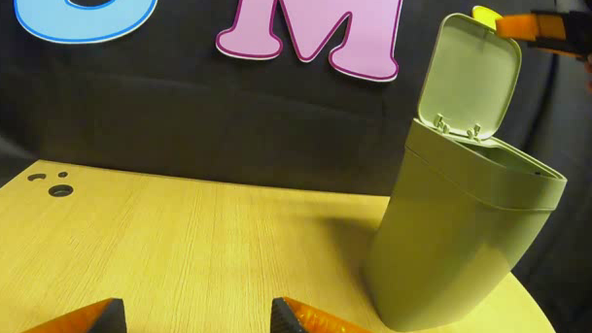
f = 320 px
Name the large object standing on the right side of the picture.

A green trash bin

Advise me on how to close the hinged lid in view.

Push the raised lid gently over on its hinges until it rests flat on the opening.

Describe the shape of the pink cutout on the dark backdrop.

It is shaped like a capital letter M.

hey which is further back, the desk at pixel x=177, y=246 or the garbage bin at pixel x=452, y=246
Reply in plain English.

Probably the desk.

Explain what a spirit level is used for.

A spirit level is used to check whether a surface is perfectly horizontal or vertical.

